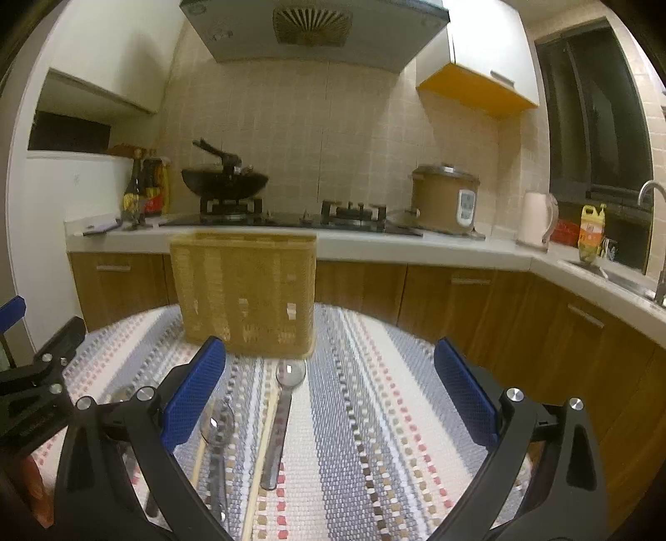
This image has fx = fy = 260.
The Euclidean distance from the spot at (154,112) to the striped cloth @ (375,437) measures 139 cm.
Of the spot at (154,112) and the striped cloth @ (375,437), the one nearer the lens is the striped cloth @ (375,437).
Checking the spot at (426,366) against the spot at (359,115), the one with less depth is the spot at (426,366).
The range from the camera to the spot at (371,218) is 81 cm.
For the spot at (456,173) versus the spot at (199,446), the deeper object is the spot at (456,173).
